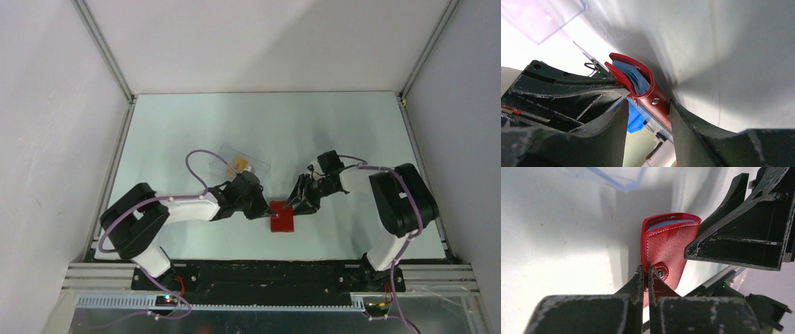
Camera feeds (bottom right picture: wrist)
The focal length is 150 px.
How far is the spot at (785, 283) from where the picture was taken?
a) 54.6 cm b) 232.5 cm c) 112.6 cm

a

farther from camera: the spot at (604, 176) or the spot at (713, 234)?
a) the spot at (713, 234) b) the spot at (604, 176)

a

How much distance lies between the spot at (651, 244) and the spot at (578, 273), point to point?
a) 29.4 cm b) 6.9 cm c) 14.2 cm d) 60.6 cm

b

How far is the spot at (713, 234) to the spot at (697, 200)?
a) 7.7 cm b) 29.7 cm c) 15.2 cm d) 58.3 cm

a

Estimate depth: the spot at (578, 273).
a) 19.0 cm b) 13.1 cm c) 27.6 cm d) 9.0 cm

b

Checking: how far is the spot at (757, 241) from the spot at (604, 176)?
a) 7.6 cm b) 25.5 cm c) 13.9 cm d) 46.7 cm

c

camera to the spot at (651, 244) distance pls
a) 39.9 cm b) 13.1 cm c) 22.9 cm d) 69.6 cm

b

